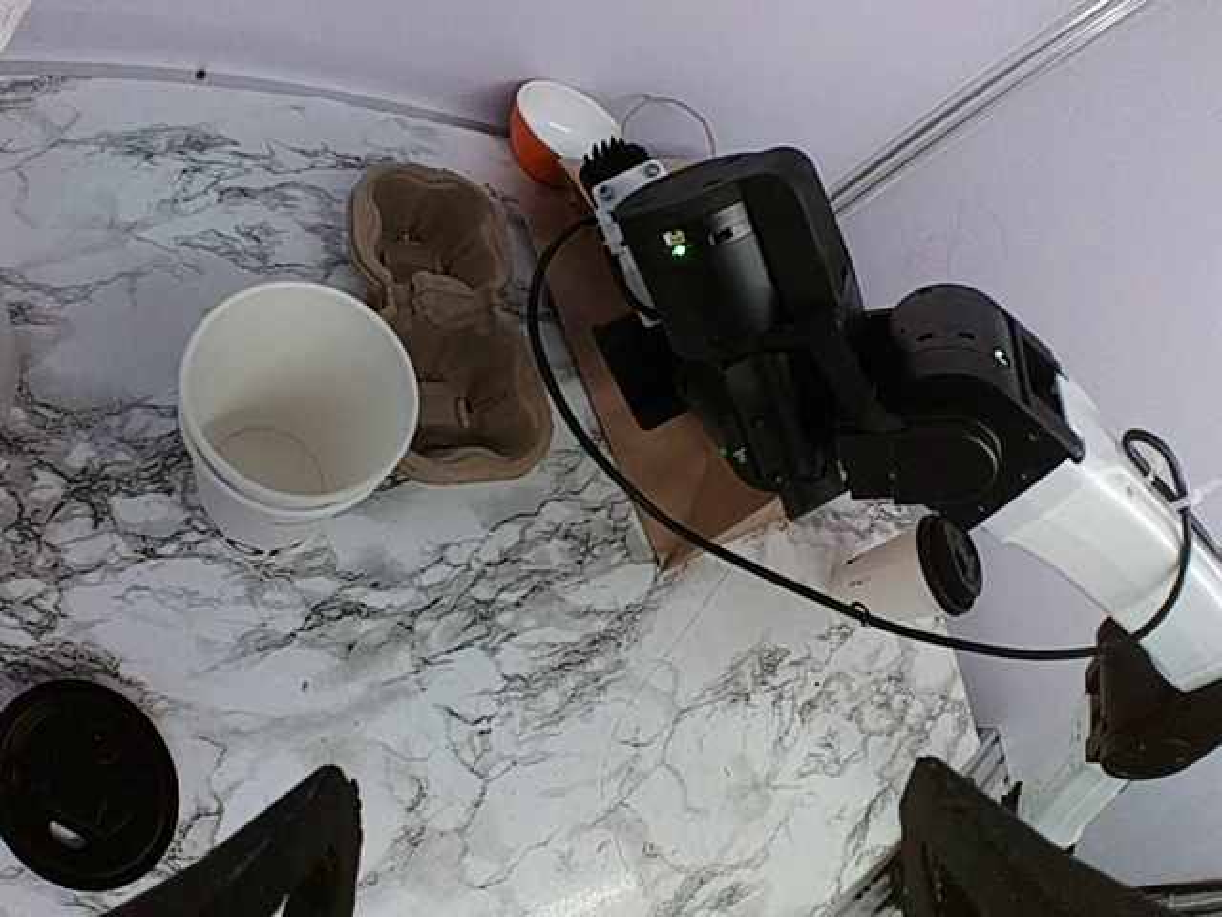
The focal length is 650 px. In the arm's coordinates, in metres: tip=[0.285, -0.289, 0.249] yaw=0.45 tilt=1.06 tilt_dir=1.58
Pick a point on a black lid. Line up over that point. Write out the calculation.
Black lid: pixel (104, 774)
Spot straight below the gripper: (325, 772)
Error right in the picture ≈ -0.106 m
Error up in the picture ≈ -0.019 m
Picture right, in the arm's axes = (cos(yaw), sin(yaw)) = (cos(0.45), sin(0.45)) = (0.900, 0.435)
Picture up, in the arm's axes = (-sin(yaw), cos(yaw)) = (-0.435, 0.900)
Move = error right · picture right + error up · picture up = -0.106 · (0.900, 0.435) + (-0.019) · (-0.435, 0.900) = (-0.087, -0.063) m
Goal = tip + move = (0.285, -0.289) + (-0.087, -0.063) = (0.198, -0.352) m
Length of the move = √((-0.087)² + (-0.063)²) = 0.107 m
Lined up before moving (within 0.02 m)? 0.107 ≥ 0.02, so no
